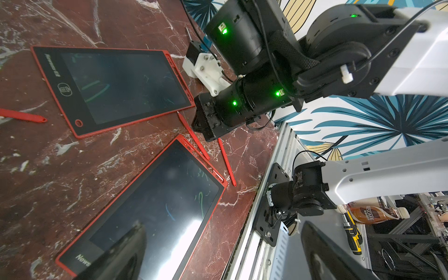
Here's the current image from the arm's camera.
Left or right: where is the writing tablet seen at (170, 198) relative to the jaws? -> Left for the writing tablet seen at (170, 198).
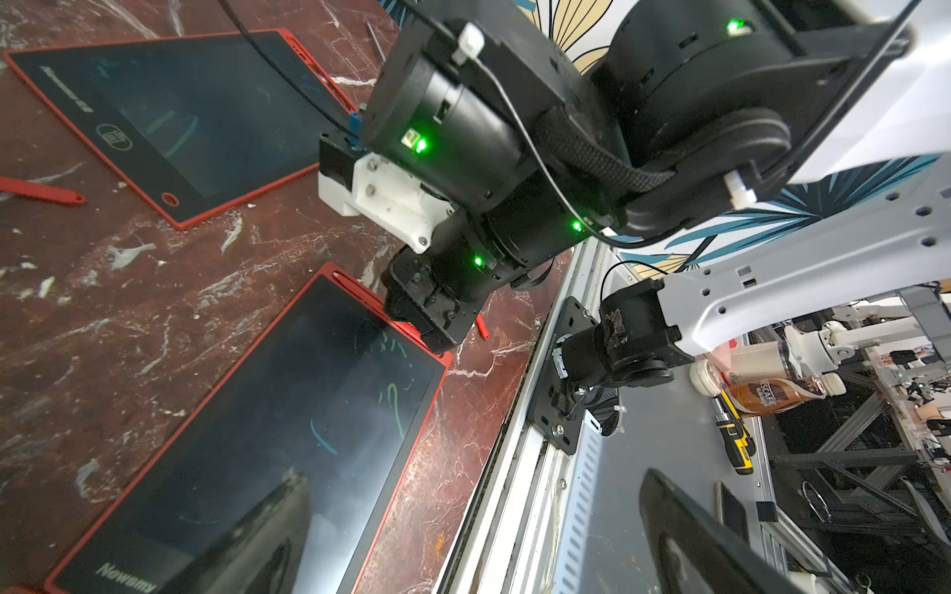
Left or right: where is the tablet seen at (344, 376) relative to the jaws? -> Left for the tablet seen at (344, 376).
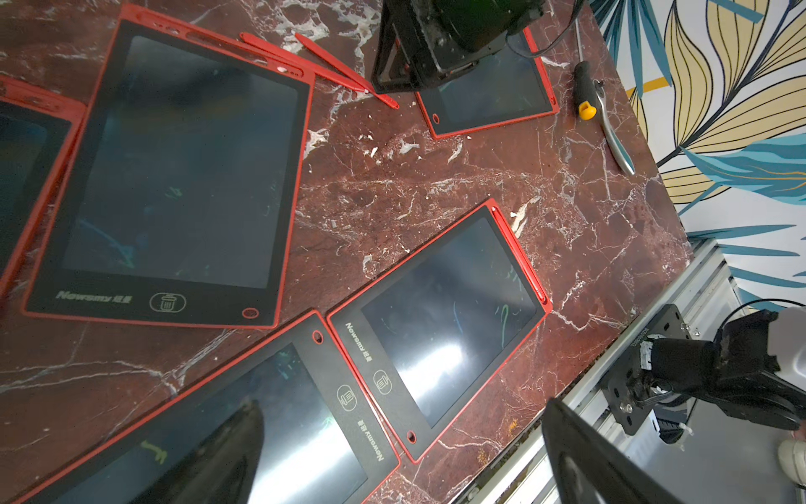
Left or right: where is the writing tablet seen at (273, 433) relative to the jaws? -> Left for the writing tablet seen at (273, 433).
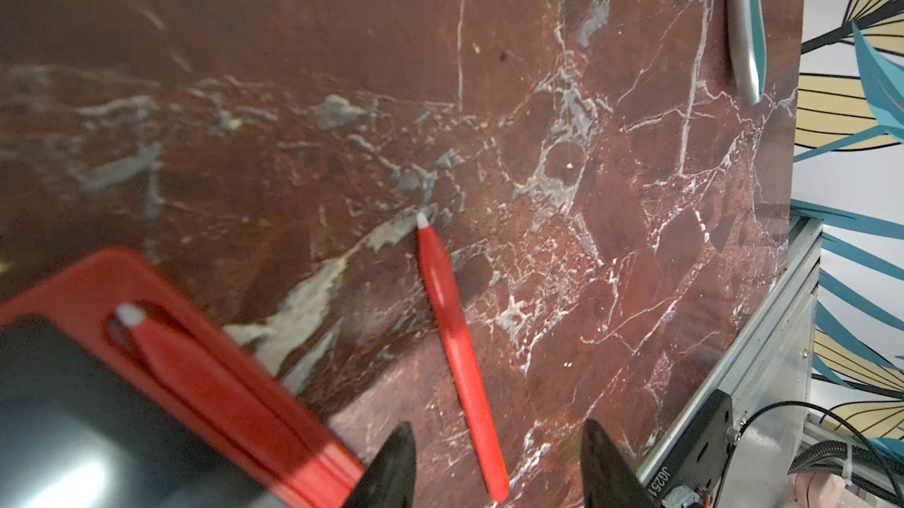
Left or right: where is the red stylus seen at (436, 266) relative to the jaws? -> Left for the red stylus seen at (436, 266).
